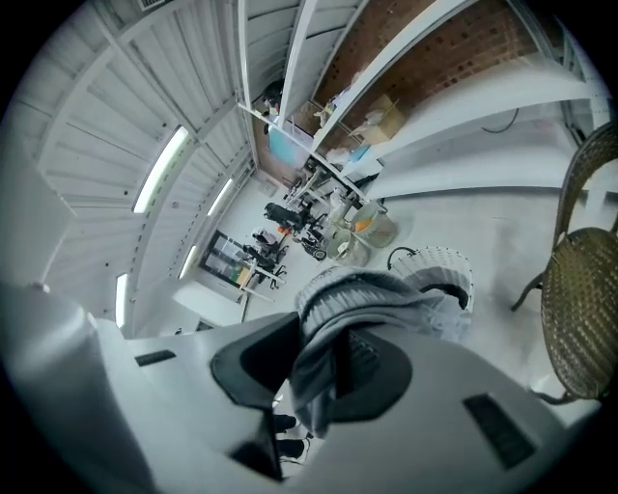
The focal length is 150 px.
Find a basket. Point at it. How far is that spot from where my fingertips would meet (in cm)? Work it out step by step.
Where the fingertips would meet: pixel (305, 310), depth ≈ 10.7 cm
Basket: pixel (379, 233), depth ≈ 116.5 cm
Forward = object depth - fingertip depth = 116.5 - 10.7 = 105.8 cm
Right of the fingertips ≈ 55.0 cm
Down from the fingertips ≈ -12.0 cm
Straight-line distance = sqrt(forward^2 + right^2 + down^2) = sqrt(105.8^2 + 55.0^2 + (-12.0)^2) = 119.8 cm
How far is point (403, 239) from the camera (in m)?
1.107
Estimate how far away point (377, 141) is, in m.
0.994
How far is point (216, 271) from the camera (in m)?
5.090
